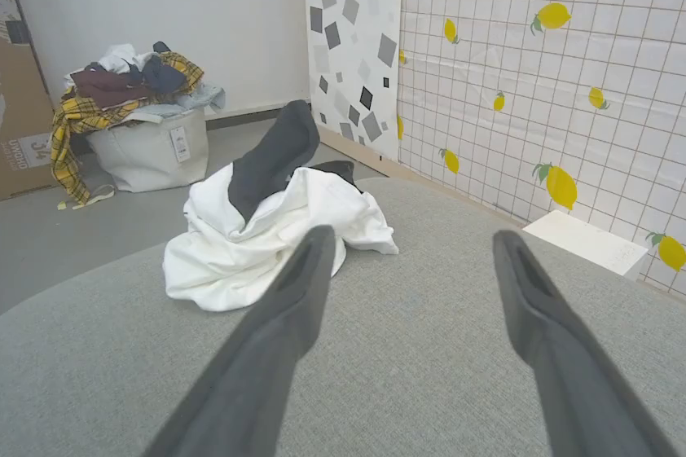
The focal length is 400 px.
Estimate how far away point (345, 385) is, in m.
0.269
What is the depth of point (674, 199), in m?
0.774
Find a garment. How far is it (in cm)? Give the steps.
Location: (226, 257)
Edge pixels: (163, 262), (358, 193)
Size in pixels = sqrt((358 - 163)^2 + (262 - 193)^2) = 207 px
Real size: about 18.2 cm
Depth = focal length * real size / size in pixels = 400 * 18.2 / 207 = 35.2 cm
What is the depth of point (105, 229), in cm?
120.0
